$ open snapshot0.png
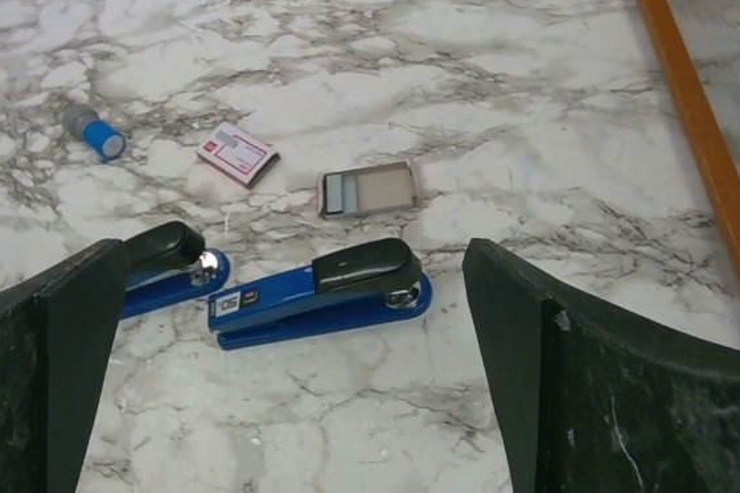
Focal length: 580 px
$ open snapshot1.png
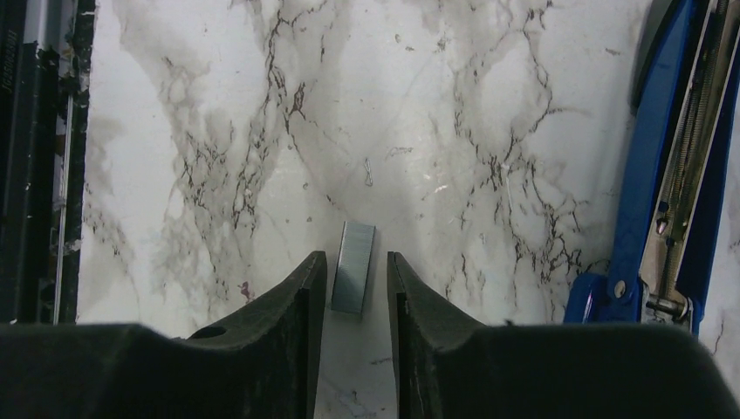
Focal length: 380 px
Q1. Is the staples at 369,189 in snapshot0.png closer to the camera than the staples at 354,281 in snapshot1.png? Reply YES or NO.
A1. NO.

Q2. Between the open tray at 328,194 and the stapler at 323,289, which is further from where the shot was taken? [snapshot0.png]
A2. The open tray.

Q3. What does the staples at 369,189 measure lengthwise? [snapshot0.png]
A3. 7.3 centimetres.

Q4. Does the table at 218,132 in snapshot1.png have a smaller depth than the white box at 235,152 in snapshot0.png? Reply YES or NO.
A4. YES.

